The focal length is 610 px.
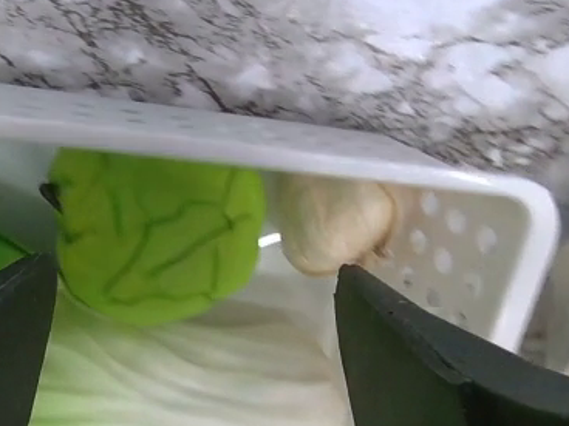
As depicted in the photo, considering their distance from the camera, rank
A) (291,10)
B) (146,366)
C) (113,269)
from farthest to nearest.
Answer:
(291,10) > (146,366) > (113,269)

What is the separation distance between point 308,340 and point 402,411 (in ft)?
0.450

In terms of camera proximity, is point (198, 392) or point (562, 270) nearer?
point (198, 392)

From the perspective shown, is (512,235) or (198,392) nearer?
(512,235)

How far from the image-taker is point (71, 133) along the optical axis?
0.132m

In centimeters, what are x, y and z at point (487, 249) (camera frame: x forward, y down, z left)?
(18.6, 1.1, -5.9)

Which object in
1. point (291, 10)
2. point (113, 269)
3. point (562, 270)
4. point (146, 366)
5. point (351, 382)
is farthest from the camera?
point (562, 270)

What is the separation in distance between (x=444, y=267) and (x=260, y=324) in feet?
0.234

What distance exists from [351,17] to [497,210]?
9.1 centimetres

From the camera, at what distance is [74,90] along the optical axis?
206mm

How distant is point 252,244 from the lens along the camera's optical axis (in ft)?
0.611

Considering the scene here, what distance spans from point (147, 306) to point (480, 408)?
120mm

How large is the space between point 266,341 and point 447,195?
0.081 m

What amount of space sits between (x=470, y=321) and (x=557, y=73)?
0.126 meters

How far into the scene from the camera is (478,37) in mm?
243

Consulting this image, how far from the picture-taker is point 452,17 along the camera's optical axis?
0.237 m

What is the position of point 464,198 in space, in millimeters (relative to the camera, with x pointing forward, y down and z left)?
(189, -4, -54)

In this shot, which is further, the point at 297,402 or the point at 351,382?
the point at 297,402

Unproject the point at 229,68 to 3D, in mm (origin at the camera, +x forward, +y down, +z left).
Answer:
(219, -53, 20)

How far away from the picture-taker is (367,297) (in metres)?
0.122

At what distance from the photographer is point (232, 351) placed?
0.691 ft

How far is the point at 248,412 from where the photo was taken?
0.206m

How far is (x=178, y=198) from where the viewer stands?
170 millimetres
